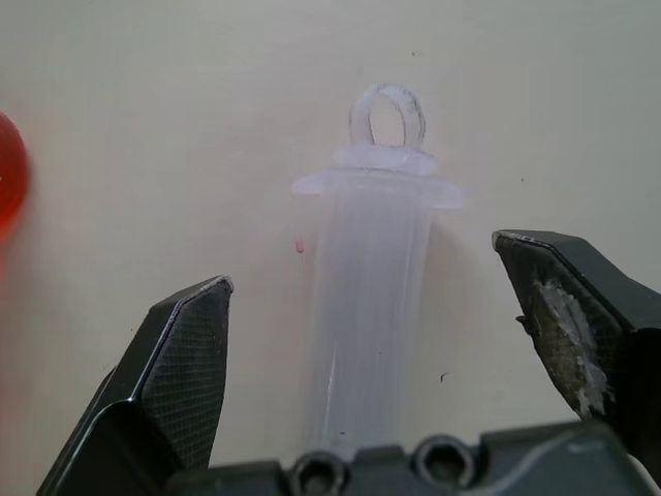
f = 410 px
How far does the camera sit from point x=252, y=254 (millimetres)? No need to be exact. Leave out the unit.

134

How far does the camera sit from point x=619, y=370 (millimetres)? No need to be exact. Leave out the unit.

62

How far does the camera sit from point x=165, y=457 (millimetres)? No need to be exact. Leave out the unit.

64

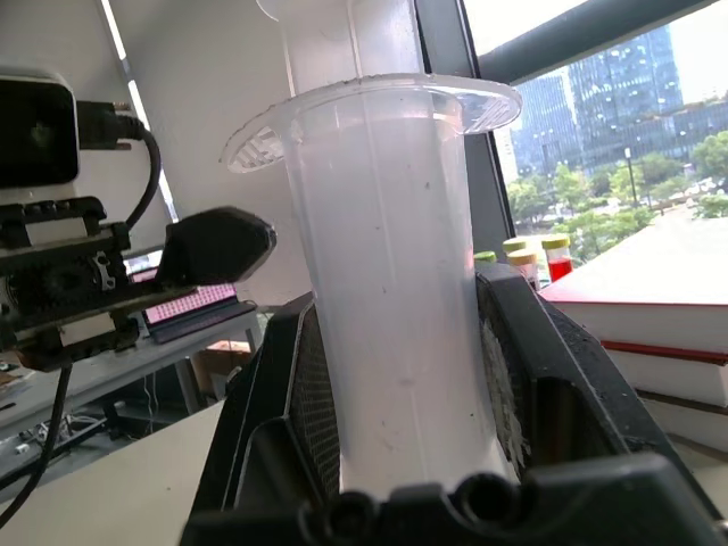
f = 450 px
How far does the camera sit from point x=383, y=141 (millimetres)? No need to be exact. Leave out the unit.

75

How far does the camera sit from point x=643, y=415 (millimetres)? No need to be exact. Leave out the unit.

61

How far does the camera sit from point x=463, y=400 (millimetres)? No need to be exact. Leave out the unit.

84

